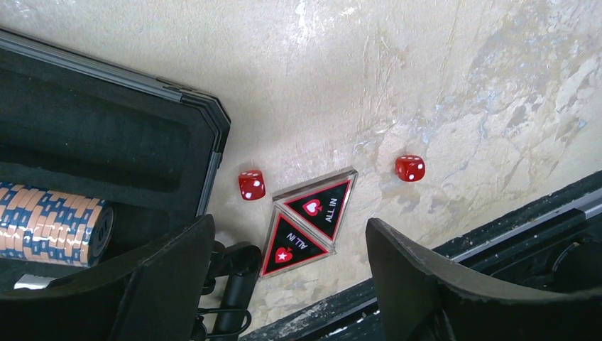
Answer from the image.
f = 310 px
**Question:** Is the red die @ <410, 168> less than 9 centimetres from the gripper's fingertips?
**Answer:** Nope

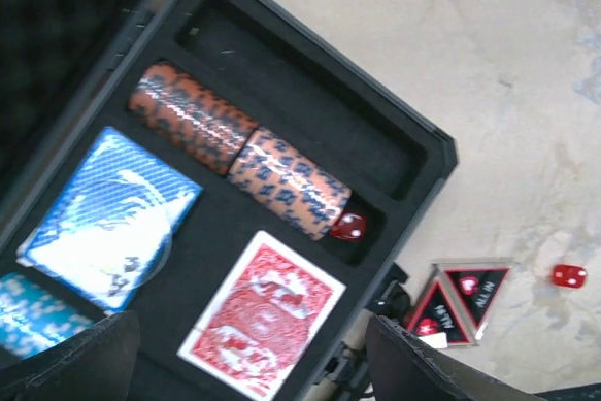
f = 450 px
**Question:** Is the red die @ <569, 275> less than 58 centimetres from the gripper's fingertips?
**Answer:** Yep

